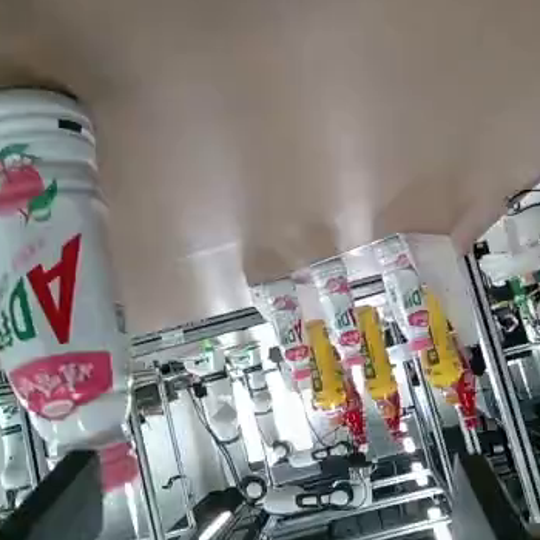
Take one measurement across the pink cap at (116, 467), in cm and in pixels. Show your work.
Physical span ≈ 2.0 cm
Endpoints: (110, 447), (123, 485)
Apparent span = √((123 - 110)² + (485 - 447)²) = 40 px
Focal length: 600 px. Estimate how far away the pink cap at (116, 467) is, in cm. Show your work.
Depth = focal length · physical span / apparent span = 600 · 2.0 / 40 = 30.0 cm
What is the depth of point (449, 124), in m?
0.521
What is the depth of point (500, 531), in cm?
10.6
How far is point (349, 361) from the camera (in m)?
1.106
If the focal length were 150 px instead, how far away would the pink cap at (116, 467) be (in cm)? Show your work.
Depth = focal length · physical span / apparent span = 150 · 2.0 / 40 = 7.5 cm
